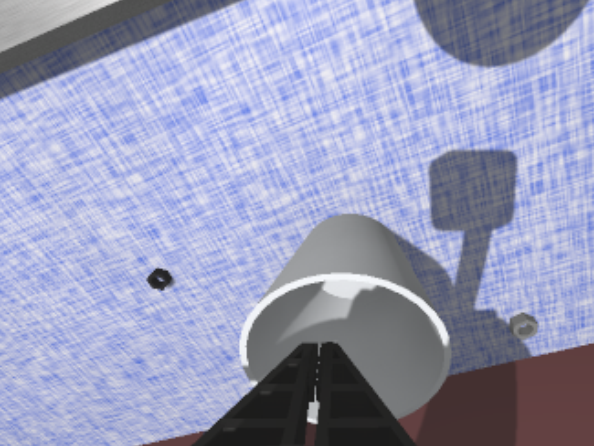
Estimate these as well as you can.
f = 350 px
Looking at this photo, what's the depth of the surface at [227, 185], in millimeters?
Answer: about 221 millimeters
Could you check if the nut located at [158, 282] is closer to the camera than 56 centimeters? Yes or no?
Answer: yes
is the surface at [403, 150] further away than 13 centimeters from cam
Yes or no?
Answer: yes
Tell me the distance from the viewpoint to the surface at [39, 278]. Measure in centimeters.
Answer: about 27.6 centimeters
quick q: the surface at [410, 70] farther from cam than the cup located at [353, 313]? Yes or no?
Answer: no
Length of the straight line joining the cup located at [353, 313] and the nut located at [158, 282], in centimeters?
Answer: about 13.7 centimeters
